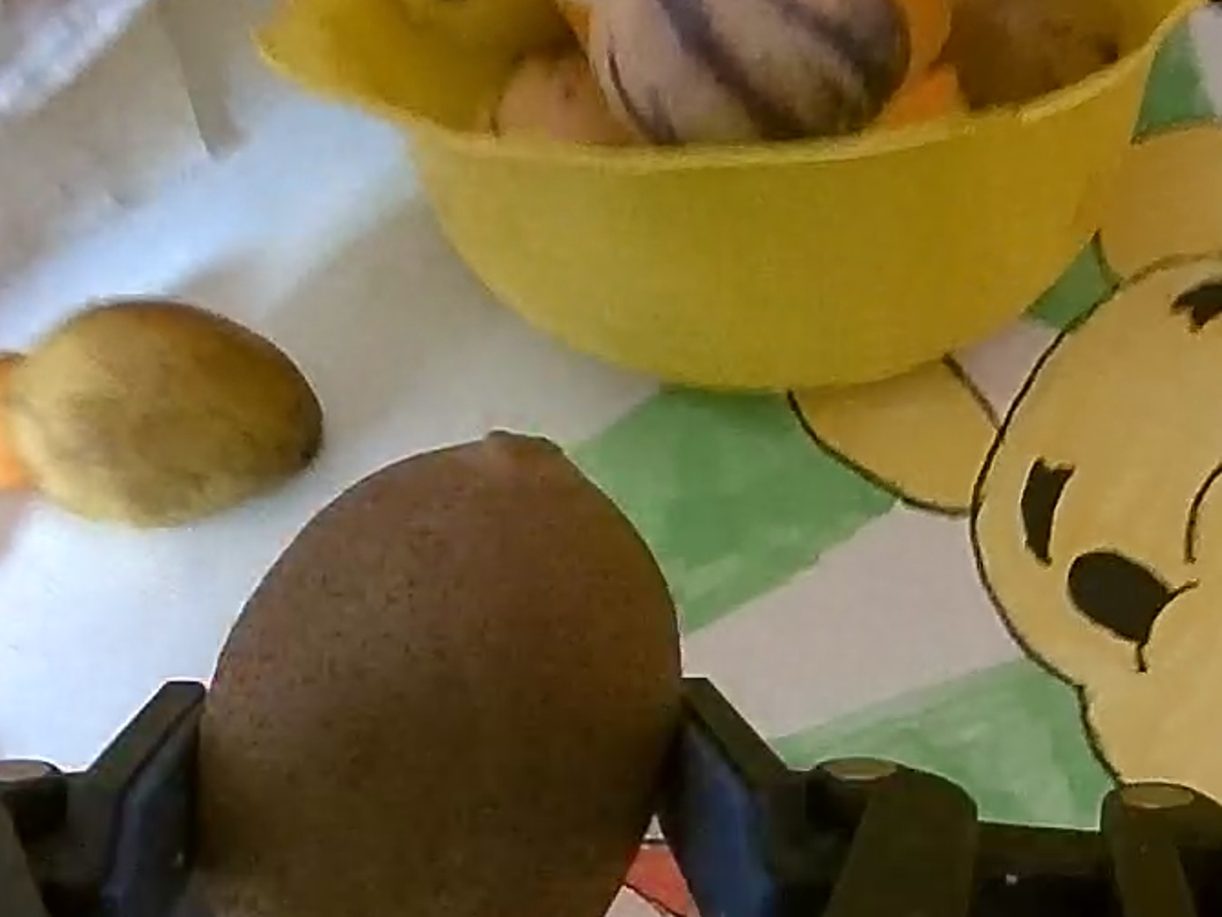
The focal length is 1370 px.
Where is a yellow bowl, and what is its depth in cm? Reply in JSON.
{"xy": [786, 274], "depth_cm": 23.9}
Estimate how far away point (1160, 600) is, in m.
0.24
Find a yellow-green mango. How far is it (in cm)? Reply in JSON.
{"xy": [167, 437], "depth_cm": 28.8}
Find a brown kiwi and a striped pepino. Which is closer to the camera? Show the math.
Brown kiwi: at (444, 733), depth ≈ 11.2 cm
Striped pepino: at (746, 24), depth ≈ 19.8 cm
Compare the depths: 11.2 < 19.8
Closer: brown kiwi
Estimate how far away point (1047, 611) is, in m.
0.24
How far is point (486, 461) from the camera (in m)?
0.13
